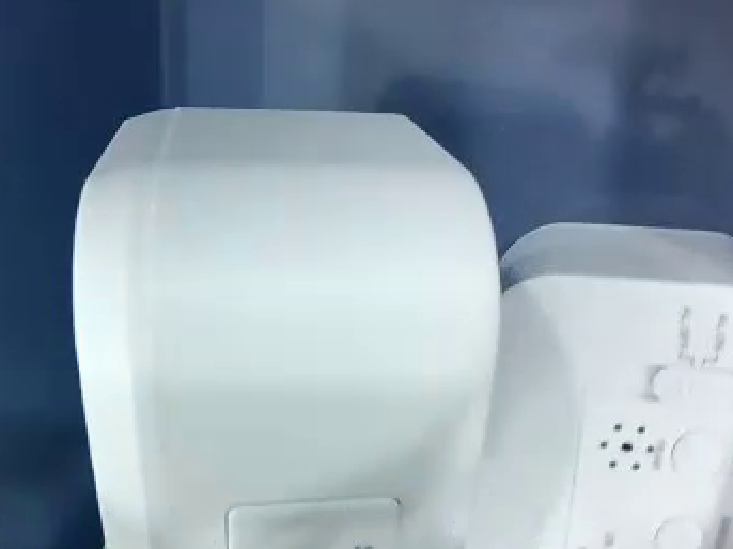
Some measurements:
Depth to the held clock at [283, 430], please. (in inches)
It's about 3.3 in away.
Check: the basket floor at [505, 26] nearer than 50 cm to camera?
Yes
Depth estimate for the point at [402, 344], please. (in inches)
It's roughly 3.3 in from the lens.
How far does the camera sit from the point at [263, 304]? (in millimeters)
I'd say 79 mm.
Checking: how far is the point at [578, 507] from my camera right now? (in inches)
The camera is 6.4 in from the point at [578, 507].
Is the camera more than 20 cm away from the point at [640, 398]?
No
